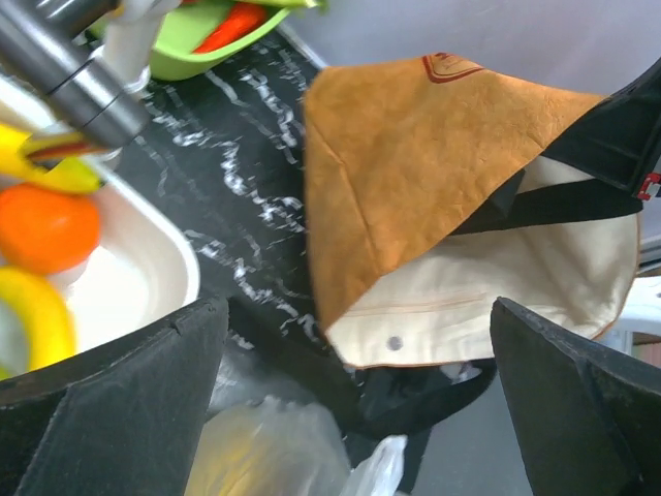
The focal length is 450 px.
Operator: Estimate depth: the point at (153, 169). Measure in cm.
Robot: 48.4 cm
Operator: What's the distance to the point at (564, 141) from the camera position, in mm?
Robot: 305 mm
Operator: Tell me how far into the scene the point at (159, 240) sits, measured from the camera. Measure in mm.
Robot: 403 mm
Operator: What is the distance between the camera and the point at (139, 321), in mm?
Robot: 431 mm
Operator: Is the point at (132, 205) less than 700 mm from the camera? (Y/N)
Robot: Y
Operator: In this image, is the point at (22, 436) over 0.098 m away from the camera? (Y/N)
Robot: N
